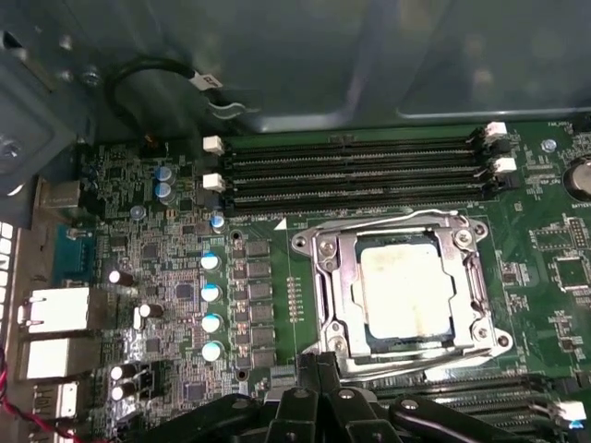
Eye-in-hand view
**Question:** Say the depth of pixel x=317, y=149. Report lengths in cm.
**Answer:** ~19.8 cm

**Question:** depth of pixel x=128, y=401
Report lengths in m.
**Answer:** ~0.164 m

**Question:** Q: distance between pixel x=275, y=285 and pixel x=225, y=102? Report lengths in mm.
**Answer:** ~94 mm

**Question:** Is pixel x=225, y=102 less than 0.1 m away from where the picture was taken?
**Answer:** No

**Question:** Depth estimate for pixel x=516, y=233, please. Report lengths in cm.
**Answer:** ~19.4 cm

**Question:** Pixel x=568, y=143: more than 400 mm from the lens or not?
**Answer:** No

